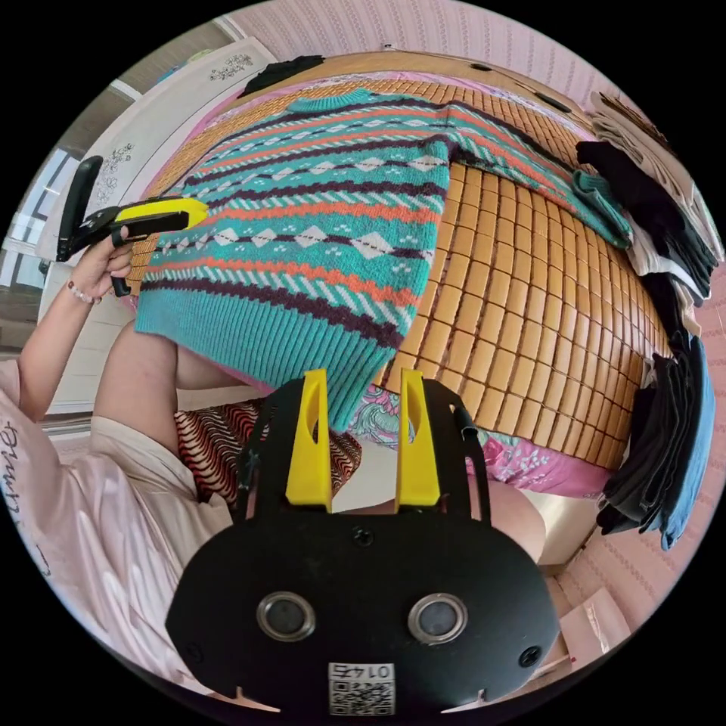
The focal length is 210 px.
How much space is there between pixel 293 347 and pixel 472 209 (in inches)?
11.00

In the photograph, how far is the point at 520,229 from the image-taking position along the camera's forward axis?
19.1 centimetres

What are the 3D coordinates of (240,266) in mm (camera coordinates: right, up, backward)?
(-165, 137, -236)

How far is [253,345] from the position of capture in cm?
22.9

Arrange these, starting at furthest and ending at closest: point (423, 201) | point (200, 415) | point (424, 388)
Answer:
point (200, 415)
point (423, 201)
point (424, 388)

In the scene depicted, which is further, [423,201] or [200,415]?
[200,415]

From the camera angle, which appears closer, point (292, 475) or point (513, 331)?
point (292, 475)

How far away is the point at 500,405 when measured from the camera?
196 mm

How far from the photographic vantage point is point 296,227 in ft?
0.735

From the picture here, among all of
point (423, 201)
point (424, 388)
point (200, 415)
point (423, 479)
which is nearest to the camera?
point (423, 479)

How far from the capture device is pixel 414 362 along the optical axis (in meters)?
0.214

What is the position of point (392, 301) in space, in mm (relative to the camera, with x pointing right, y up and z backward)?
(27, 66, -198)

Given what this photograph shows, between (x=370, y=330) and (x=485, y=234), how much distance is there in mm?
189

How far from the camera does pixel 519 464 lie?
19.7 centimetres

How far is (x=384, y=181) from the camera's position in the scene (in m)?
0.198

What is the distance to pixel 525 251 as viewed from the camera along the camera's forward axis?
190 millimetres

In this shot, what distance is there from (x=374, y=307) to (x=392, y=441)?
0.154 meters

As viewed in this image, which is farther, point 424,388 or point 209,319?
point 209,319

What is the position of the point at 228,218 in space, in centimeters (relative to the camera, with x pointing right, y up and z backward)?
(-21.7, 24.1, -24.8)

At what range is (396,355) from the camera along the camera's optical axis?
0.218m

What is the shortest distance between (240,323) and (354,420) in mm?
182

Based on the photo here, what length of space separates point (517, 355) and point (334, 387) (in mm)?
200

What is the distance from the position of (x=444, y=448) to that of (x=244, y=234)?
0.344 m
